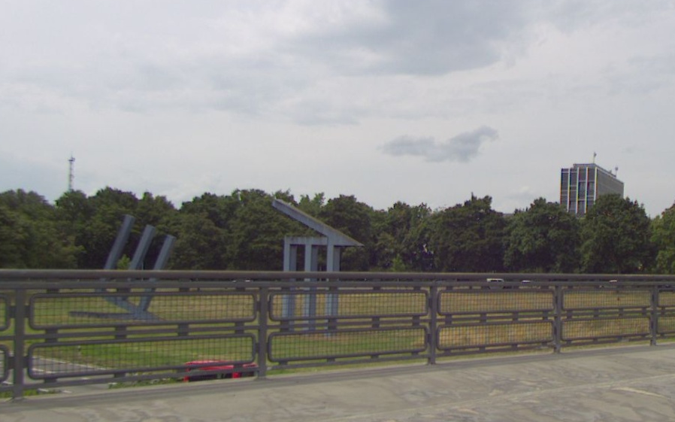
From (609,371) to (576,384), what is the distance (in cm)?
105

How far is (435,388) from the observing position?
710cm

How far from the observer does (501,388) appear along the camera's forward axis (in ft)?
23.1

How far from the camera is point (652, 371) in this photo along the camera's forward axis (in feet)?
26.6

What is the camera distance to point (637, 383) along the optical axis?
24.5 ft

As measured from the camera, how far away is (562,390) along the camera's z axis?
23.0 ft

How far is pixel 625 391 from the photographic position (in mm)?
7020

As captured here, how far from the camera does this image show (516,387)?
7.12 metres

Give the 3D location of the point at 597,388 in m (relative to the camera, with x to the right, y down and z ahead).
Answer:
(2.68, 1.71, 7.13)

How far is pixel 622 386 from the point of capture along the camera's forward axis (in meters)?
7.26

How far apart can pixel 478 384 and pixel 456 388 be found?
28 cm

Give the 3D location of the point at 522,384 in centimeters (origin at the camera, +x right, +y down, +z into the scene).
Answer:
(194, 169, 732)

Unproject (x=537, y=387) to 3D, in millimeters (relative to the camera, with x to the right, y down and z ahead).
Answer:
(2040, 1677, 7100)

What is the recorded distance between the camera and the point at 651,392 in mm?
6930
